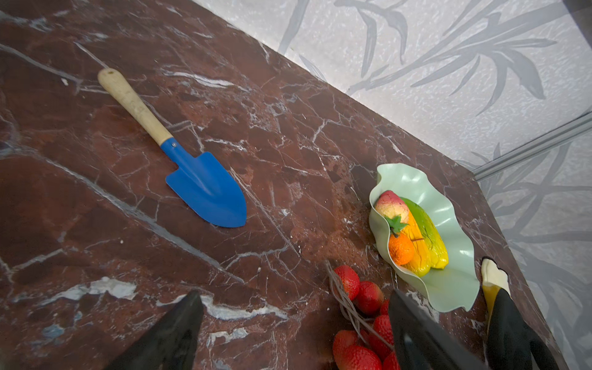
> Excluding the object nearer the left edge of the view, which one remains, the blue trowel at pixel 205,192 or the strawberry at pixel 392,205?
The strawberry
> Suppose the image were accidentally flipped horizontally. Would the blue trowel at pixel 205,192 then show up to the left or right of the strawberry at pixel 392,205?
Right
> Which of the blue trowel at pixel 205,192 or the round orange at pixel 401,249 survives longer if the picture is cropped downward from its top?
The round orange
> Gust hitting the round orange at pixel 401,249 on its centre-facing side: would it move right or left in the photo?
Right
